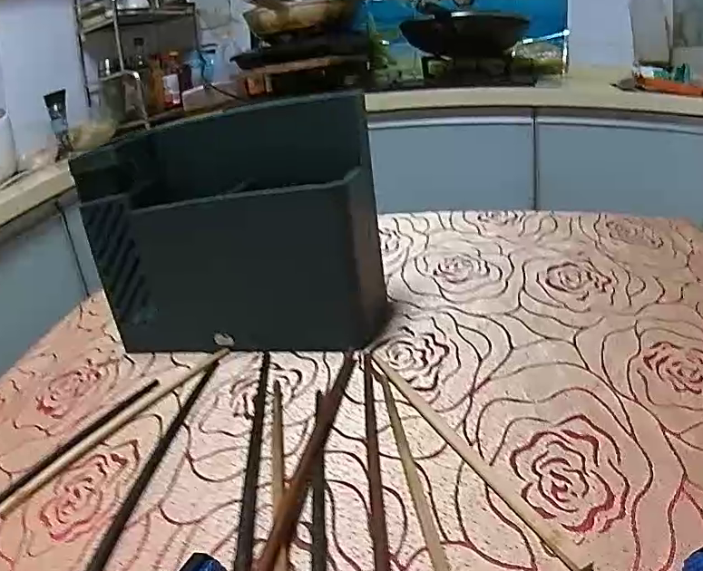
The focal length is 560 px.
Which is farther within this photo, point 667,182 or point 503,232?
point 667,182

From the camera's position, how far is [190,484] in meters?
0.273

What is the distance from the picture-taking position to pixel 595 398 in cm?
28.4

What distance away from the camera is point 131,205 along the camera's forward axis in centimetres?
37.2

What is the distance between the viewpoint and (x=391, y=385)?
12.93 inches

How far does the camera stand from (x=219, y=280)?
1.236ft

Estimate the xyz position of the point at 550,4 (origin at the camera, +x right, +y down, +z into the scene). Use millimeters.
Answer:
(528, -864, 1434)

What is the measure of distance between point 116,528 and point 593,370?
0.284 metres

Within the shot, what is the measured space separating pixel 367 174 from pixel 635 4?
55.63 inches

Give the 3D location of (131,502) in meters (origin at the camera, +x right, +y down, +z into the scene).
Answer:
(-0.120, 0.106, 0.263)

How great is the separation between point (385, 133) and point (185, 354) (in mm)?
885

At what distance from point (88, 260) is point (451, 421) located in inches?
36.83

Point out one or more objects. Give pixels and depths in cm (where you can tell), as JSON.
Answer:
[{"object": "wire spice rack", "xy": [134, 44]}, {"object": "dark grey plastic utensil holder", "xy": [251, 244], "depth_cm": 35.7}, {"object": "orange rose-patterned cloth", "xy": [641, 371], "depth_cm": 30.1}]

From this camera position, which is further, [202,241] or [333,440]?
[202,241]

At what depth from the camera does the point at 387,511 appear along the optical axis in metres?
0.235

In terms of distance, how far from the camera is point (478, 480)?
243 mm

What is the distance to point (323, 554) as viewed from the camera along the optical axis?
0.215 m

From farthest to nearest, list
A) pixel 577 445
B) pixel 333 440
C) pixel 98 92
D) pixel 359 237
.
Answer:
pixel 98 92 → pixel 359 237 → pixel 333 440 → pixel 577 445
